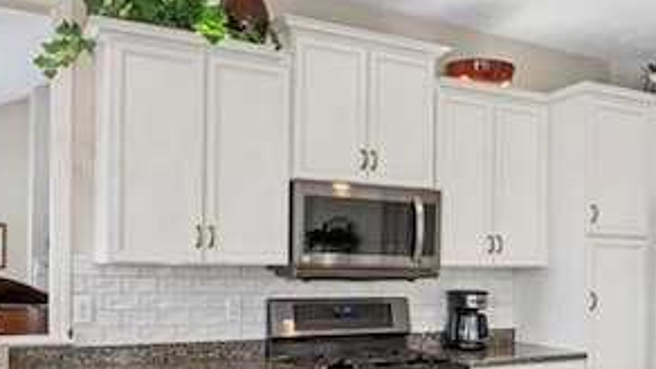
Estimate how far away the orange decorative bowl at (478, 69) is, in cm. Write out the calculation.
Edges: (444, 65), (515, 73)
Real size ≈ 38.2 cm
Apparent size = √((515 − 444)² + (73 − 65)²) = 71 px
Focal length ≈ 760 px
Distance = focal length × real size ÷ apparent size = 760 × 38.2 ÷ 71 = 408.9 cm
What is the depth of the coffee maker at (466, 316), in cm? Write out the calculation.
Edges: (466, 289), (466, 350)
Real size ≈ 33.9 cm
Apparent size = 350 − 289 = 61 px
Distance = focal length × real size ÷ apparent size = 760 × 33.9 ÷ 61 = 422.4 cm
